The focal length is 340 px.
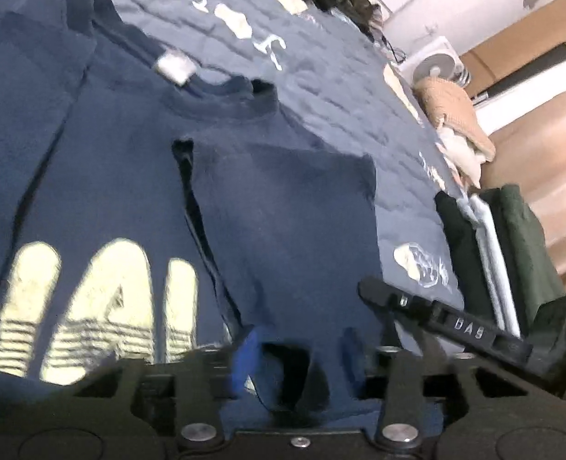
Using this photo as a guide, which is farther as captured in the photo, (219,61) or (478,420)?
(219,61)

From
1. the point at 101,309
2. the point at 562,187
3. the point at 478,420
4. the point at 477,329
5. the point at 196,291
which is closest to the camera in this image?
the point at 478,420

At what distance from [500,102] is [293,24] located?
5.309 ft

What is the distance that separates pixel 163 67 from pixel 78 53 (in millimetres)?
70

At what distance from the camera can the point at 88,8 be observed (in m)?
0.158

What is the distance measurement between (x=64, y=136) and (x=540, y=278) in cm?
58.7

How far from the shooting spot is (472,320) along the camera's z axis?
192mm

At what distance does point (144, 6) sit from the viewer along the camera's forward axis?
0.244 m

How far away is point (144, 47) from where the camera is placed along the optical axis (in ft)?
0.676

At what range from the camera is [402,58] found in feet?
5.643

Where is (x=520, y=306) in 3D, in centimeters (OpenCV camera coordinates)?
(33.7, 10.5, 39.4)

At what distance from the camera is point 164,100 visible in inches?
7.89

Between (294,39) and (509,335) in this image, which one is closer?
(509,335)

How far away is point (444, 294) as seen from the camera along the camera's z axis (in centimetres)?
39.4

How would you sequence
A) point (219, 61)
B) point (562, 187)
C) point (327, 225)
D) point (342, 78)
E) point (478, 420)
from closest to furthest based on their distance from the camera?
1. point (478, 420)
2. point (327, 225)
3. point (219, 61)
4. point (342, 78)
5. point (562, 187)

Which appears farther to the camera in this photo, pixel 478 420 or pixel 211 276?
pixel 211 276

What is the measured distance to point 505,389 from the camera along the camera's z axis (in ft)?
0.225

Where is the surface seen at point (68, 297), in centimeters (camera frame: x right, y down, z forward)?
(-8.2, 2.4, 11.1)

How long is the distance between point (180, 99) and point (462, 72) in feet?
6.294

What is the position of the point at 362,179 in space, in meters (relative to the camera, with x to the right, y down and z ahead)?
(0.071, -0.046, 0.301)

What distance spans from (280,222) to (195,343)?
103 millimetres

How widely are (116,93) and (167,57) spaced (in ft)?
0.205

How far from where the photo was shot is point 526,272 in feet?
1.315
